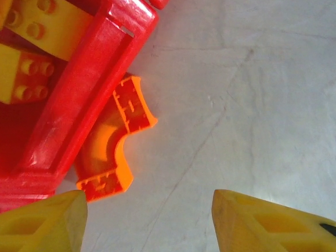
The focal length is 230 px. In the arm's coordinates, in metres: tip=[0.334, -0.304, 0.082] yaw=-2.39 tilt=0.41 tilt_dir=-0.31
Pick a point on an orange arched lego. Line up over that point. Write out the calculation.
Orange arched lego: pixel (112, 142)
Where the gripper would land: (167, 160)
Error right in the picture ≈ -0.033 m
Error up in the picture ≈ 0.014 m
Picture right, in the arm's axes = (cos(yaw), sin(yaw)) = (cos(-2.39), sin(-2.39)) = (-0.731, -0.683)
Picture up, in the arm's axes = (-sin(yaw), cos(yaw)) = (0.683, -0.731)
Move = error right * picture right + error up * picture up = -0.033 * (-0.731, -0.683) + 0.014 * (0.683, -0.731) = (0.034, 0.012) m
Target = tip + move = (0.334, -0.304) + (0.034, 0.012) = (0.368, -0.292) m
Distance to move = sqrt(0.034^2 + 0.012^2) = 0.036 m
Already lined up (within 0.02 m)? 0.036 >= 0.02, so no
